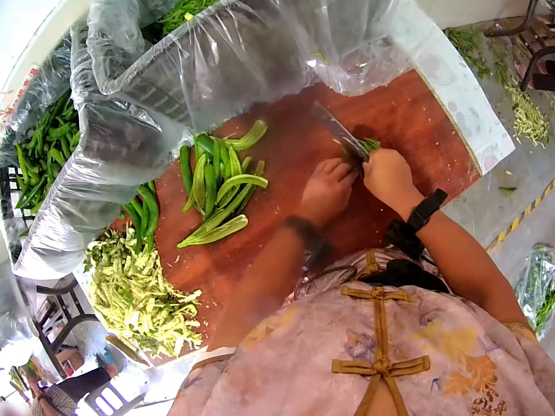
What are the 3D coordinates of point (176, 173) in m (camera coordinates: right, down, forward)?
(-0.219, -0.076, 0.511)

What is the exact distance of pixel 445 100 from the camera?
1.442ft

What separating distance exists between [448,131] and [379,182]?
0.871 ft

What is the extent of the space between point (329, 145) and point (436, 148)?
0.754ft

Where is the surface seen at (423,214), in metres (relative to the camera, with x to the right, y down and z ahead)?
(0.211, 0.009, 0.321)

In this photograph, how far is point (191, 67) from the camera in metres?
0.283

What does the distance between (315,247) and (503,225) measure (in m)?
1.397

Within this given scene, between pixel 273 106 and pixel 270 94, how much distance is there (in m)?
0.053

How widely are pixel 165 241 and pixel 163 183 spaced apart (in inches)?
5.03

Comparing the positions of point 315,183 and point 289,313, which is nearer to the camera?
point 289,313

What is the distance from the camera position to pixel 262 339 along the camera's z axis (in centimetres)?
22.6

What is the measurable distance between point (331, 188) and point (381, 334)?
10.51 inches

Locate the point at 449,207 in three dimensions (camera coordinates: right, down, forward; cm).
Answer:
(85.5, -1.3, 104.1)

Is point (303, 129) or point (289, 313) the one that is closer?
point (289, 313)

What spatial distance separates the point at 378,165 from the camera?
0.357 metres

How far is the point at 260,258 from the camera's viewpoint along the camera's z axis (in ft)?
1.246

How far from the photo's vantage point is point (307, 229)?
425 millimetres

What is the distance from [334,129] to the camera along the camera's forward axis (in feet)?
1.519

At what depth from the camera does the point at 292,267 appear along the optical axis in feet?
1.270

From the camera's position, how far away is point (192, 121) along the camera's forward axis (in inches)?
16.66
